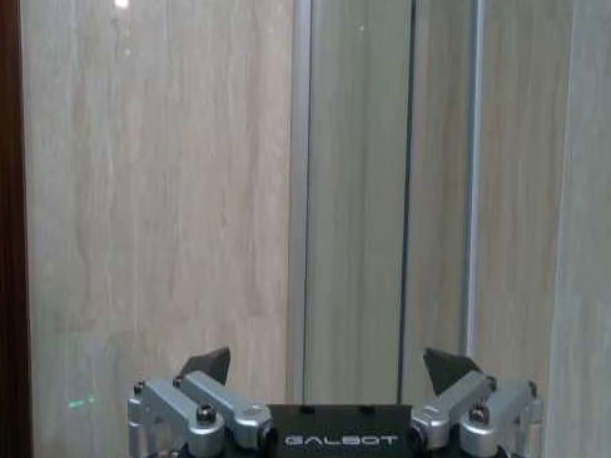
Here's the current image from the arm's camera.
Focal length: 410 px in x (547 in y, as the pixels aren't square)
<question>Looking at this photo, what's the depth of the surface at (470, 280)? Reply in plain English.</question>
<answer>Relative to the camera, the surface at (470, 280) sits at a depth of 519 millimeters.</answer>
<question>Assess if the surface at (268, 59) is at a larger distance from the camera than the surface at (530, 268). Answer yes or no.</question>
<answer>No.</answer>
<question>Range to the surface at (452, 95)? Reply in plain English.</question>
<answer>The estimated depth of the surface at (452, 95) from the camera is 527 millimeters.</answer>
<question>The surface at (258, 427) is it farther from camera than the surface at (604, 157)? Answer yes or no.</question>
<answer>No.</answer>
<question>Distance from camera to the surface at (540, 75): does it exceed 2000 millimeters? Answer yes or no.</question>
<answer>No.</answer>
